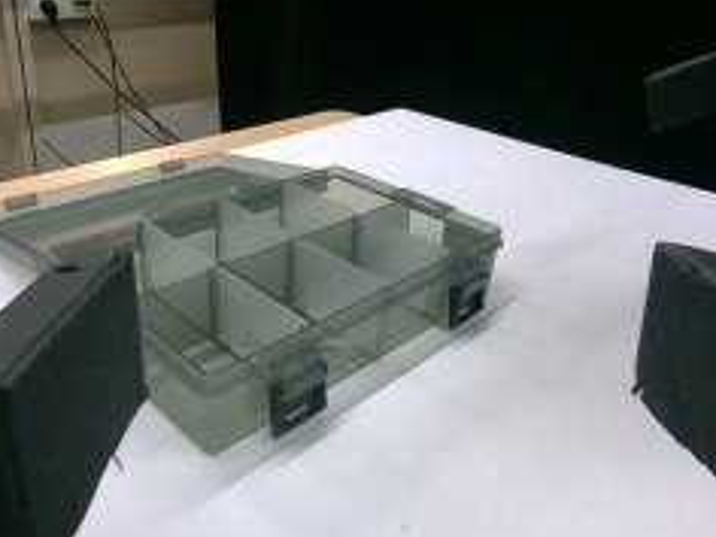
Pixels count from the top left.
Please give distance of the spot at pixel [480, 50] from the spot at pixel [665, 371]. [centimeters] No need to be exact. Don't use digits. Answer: One hundred four centimetres.
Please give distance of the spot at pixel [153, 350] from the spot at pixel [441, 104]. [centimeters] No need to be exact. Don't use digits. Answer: Ninety-five centimetres.
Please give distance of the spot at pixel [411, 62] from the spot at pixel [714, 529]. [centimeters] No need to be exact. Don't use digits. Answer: One hundred one centimetres.
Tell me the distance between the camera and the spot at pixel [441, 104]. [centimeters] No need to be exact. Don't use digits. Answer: One hundred thirteen centimetres.
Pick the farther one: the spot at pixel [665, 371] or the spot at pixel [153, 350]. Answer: The spot at pixel [153, 350].
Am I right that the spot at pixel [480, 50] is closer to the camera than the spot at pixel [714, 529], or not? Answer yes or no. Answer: No.
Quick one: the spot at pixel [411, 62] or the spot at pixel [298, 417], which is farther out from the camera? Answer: The spot at pixel [411, 62].
